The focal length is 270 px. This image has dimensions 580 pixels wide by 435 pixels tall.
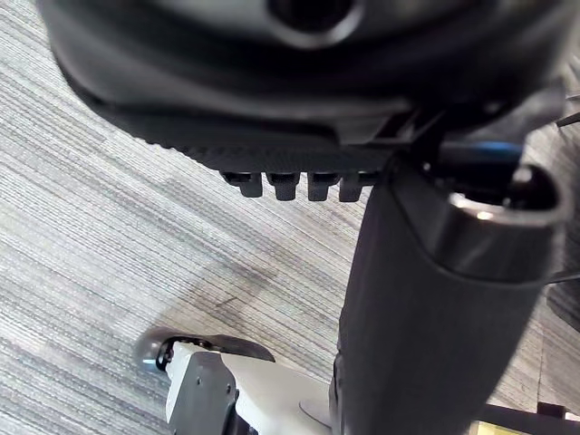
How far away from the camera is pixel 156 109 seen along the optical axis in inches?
1.87

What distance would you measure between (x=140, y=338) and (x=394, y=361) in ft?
1.276

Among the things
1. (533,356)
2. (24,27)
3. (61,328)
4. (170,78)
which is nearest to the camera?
(170,78)

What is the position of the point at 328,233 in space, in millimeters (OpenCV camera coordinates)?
(48, 4, 478)

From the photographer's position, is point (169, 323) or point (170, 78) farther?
point (169, 323)

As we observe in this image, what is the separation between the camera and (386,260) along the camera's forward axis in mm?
51

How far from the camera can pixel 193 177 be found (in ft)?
1.409

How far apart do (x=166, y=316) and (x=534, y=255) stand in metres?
0.410

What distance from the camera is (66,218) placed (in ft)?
1.190

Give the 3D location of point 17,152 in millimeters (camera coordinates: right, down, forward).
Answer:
(-385, -106, 362)

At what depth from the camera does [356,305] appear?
59 millimetres

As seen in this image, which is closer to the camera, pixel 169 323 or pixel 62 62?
pixel 62 62

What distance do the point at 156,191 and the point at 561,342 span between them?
0.857 m

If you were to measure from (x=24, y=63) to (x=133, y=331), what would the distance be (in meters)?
0.430

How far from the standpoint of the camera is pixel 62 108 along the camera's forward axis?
1.295 ft

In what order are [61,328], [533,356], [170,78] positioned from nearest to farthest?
1. [170,78]
2. [61,328]
3. [533,356]

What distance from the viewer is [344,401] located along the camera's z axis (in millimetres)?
62

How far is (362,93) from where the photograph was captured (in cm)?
4.4

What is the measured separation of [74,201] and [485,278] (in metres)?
0.474

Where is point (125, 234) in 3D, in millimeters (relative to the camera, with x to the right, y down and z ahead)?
(-246, 4, 379)

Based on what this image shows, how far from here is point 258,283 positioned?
41.7 centimetres

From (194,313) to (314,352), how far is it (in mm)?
188
